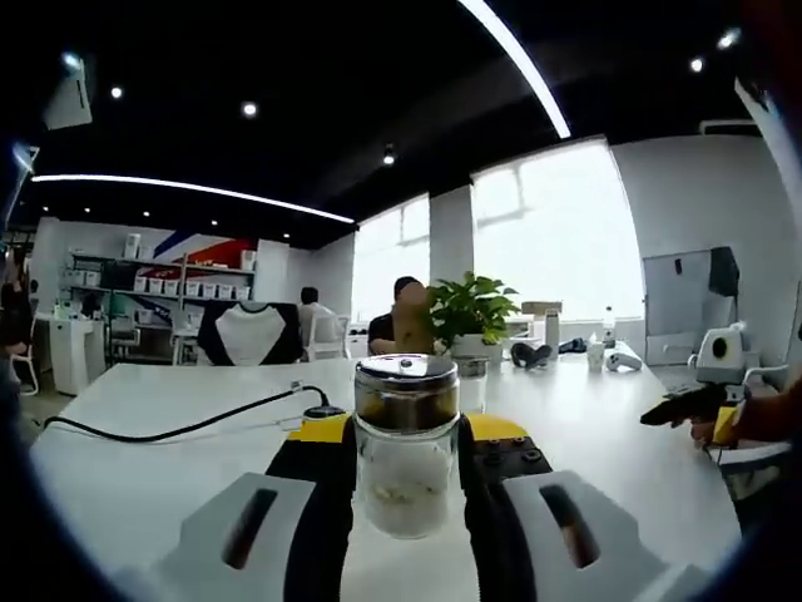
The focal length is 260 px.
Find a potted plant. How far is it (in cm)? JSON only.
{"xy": [471, 307], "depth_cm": 94.8}
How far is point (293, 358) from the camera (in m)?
0.979
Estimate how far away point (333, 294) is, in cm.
470.1
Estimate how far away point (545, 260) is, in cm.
224.4
